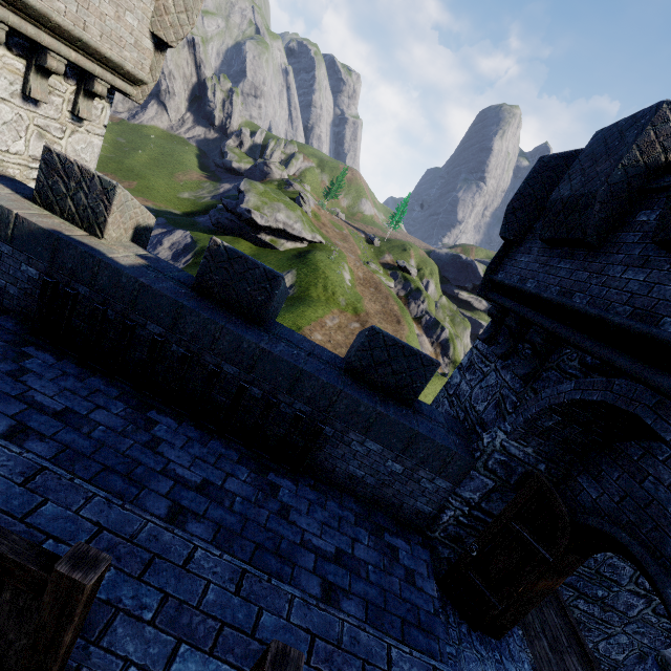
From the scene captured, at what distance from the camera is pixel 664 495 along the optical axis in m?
3.86

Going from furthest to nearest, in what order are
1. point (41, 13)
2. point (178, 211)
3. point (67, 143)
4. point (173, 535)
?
1. point (178, 211)
2. point (67, 143)
3. point (41, 13)
4. point (173, 535)

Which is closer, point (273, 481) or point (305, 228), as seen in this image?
point (273, 481)

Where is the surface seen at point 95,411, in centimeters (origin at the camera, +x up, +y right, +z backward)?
(-108, -341, -477)

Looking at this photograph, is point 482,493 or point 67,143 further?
point 67,143

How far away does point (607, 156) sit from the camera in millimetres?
4699

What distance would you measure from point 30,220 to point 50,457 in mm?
3576

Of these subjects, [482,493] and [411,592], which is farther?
[482,493]

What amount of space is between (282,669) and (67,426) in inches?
174

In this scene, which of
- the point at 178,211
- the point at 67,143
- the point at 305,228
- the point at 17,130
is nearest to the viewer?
the point at 17,130

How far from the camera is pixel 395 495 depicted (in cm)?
571

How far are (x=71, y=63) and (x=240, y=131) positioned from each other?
78.2 m

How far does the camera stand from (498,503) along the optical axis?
550cm

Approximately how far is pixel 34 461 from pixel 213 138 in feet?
302

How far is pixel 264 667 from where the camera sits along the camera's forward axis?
1.38 metres

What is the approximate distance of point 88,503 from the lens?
271 centimetres

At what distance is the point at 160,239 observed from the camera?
4384 cm

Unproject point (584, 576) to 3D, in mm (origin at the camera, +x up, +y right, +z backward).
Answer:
(-5488, 5679, -7652)

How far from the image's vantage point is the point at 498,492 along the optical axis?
543 cm

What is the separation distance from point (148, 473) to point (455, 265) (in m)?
76.8

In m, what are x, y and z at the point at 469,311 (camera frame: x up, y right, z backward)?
(5.26, 29.83, -74.88)

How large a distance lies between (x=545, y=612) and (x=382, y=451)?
184 inches

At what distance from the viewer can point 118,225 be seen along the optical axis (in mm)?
5824
